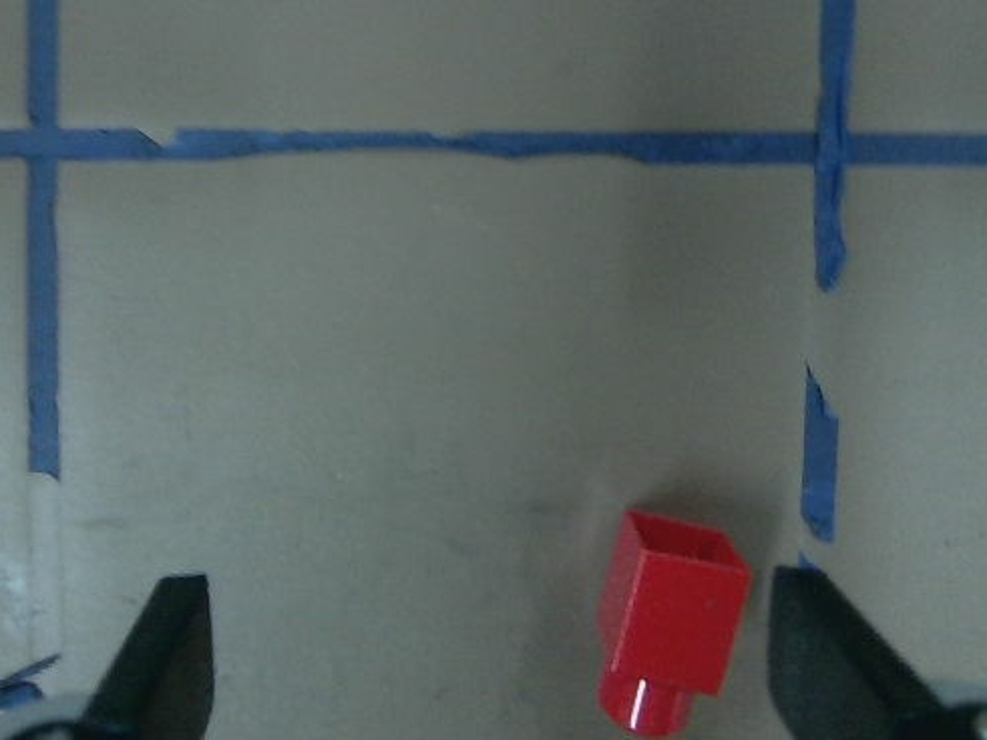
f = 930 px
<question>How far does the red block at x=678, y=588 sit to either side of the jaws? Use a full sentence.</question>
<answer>The left/right gap between the gripper fingers and the red block at x=678, y=588 measures 0.059m right.</answer>
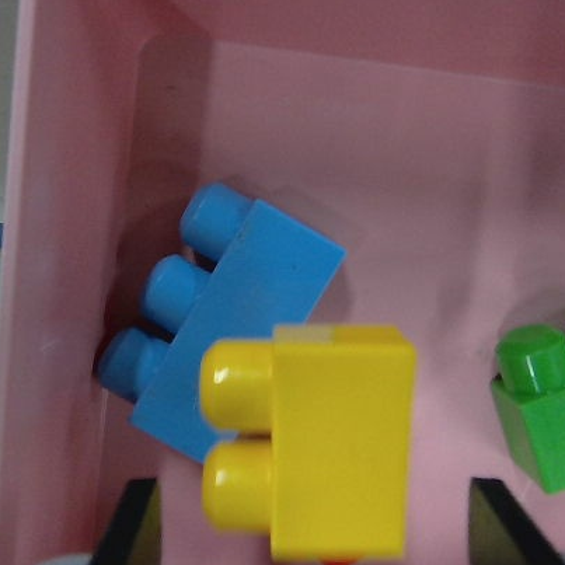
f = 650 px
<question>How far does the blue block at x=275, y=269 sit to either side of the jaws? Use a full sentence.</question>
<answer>The left/right gap between the gripper fingers and the blue block at x=275, y=269 measures 0.012m left.</answer>
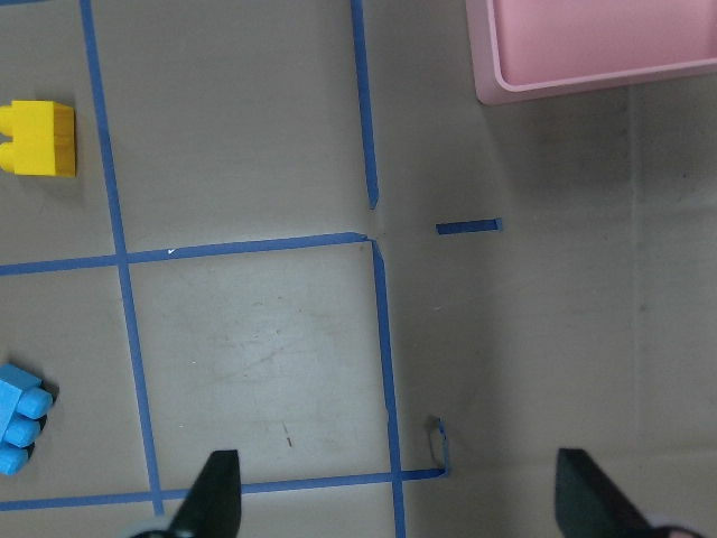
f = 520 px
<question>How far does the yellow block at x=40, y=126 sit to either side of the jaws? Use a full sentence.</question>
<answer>The left/right gap between the gripper fingers and the yellow block at x=40, y=126 measures 0.290m left.</answer>
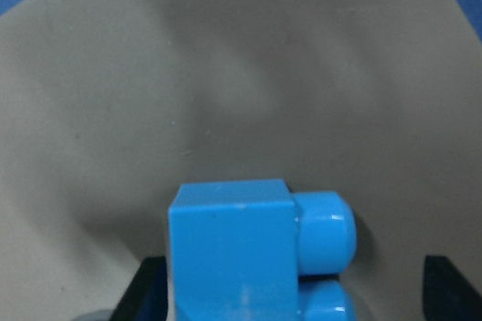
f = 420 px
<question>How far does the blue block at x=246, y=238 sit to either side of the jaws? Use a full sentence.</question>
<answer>The left/right gap between the gripper fingers and the blue block at x=246, y=238 measures 0.018m left.</answer>
